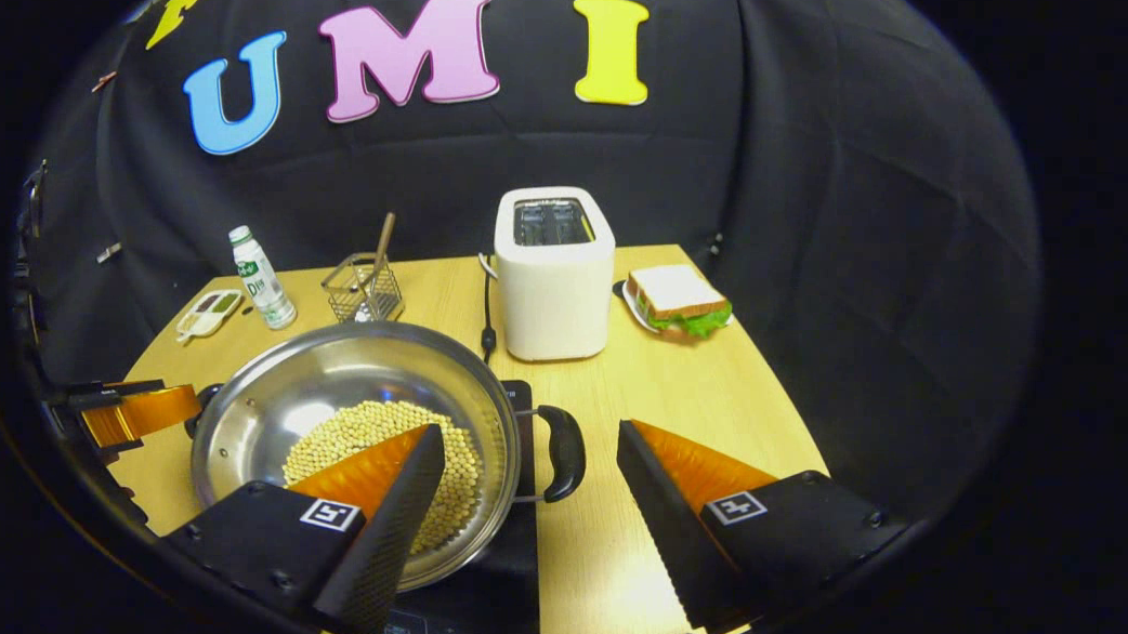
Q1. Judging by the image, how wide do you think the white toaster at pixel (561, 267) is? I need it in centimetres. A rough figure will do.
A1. 11 cm.

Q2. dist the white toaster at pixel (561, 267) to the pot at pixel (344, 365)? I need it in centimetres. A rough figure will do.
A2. 22 cm.

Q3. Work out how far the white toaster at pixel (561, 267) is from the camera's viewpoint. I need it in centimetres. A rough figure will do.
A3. 32 cm.

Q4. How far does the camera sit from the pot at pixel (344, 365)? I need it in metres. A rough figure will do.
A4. 0.26 m.

